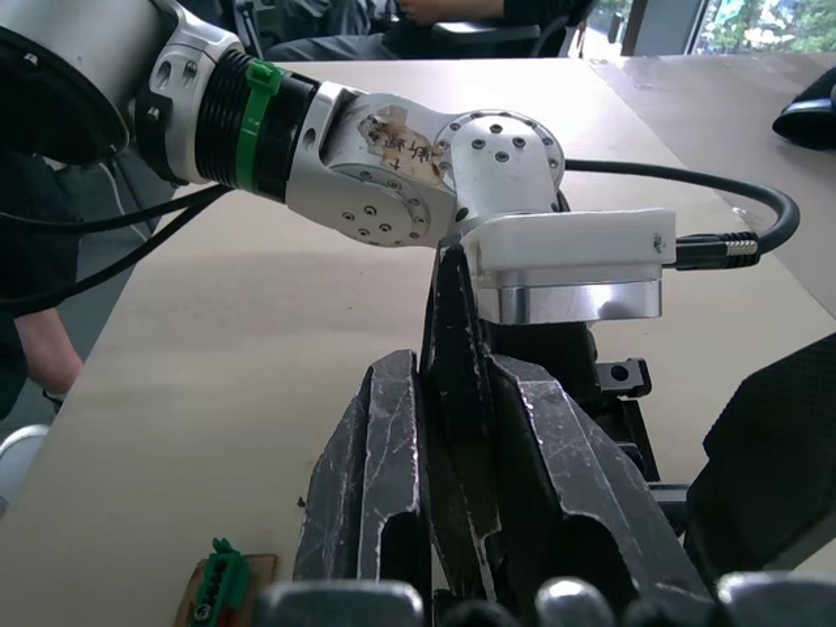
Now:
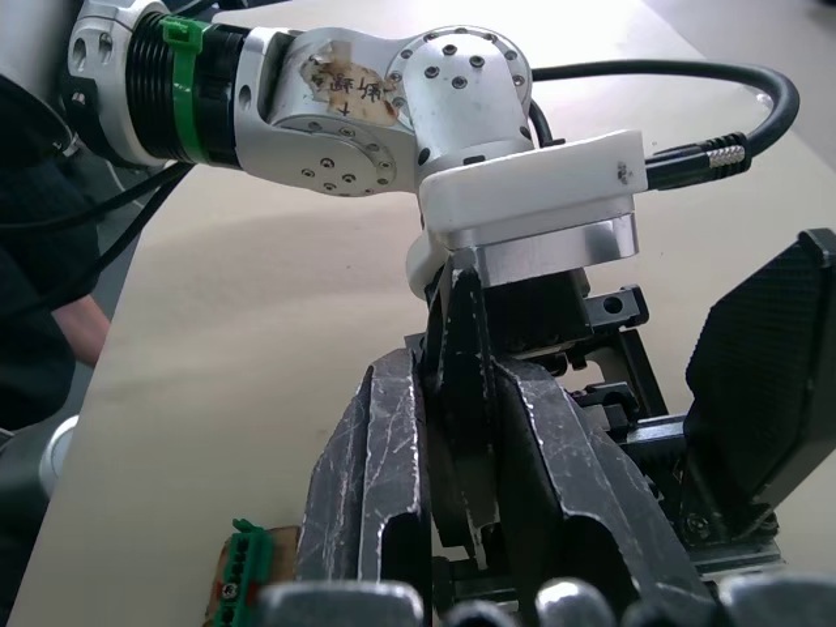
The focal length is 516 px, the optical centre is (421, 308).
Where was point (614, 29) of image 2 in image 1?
[610, 135]
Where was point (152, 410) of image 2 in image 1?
[134, 422]
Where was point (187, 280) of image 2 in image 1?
[187, 300]
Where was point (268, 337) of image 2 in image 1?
[263, 365]
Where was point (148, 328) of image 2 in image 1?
[140, 341]
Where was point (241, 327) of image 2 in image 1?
[236, 351]
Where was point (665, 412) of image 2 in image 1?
[658, 468]
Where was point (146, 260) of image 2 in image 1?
[147, 276]
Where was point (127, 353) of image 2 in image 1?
[115, 362]
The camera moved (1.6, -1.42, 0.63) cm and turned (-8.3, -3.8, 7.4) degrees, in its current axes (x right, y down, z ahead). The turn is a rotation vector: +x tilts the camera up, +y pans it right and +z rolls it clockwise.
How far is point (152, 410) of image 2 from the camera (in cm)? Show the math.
Match in image 1: (134, 422)
Lens distortion: small
Without the rotation = (134, 422) rotated by (8.3, 3.8, -7.4) degrees = (195, 375)
Parallax in x = 195 − 152 = 43 px
Pixels from centre = 195 − 421 = -226 px
Depth = (focal length × move right − pixels from centre × move ahead) ÷ parallax = (516 × 1.6 − (-226) × 0.63) ÷ 43 = (825.6 − (-142.38)) ÷ 43 = 967.98 ÷ 43 = 22.5 cm
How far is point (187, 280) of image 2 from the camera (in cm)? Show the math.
Match in image 1: (187, 300)
Lens distortion: small
Without the rotation = (187, 300) rotated by (8.3, 3.8, -7.4) degrees = (221, 254)
Parallax in x = 221 − 187 = 34 px
Pixels from centre = 221 − 421 = -200 px
Depth = (focal length × move right − pixels from centre × move ahead) ÷ parallax = (516 × 1.6 − (-200) × 0.63) ÷ 34 = (825.6 − (-126)) ÷ 34 = 951.6 ÷ 34 = 28.0 cm
